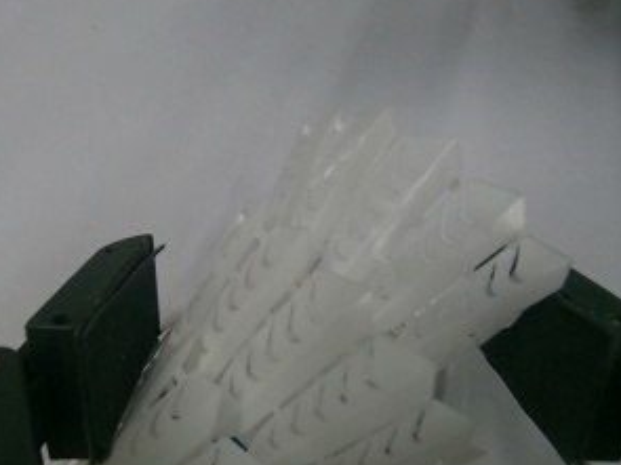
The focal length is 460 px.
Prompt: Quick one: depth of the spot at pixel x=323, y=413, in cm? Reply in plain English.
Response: From where the picture was taken, the spot at pixel x=323, y=413 is about 6.3 centimeters away.

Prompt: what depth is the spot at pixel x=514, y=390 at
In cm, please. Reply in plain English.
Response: The spot at pixel x=514, y=390 sits 8.8 centimeters from the camera.

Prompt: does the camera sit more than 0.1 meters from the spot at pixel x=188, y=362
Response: no

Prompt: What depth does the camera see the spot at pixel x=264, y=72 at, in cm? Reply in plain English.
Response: The distance between the lens and the spot at pixel x=264, y=72 is 18.7 centimeters.

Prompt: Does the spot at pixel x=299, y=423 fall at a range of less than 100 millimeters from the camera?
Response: yes

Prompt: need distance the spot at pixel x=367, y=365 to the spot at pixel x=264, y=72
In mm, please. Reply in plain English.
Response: As the crow flies, the spot at pixel x=367, y=365 to the spot at pixel x=264, y=72 is 151 millimeters.

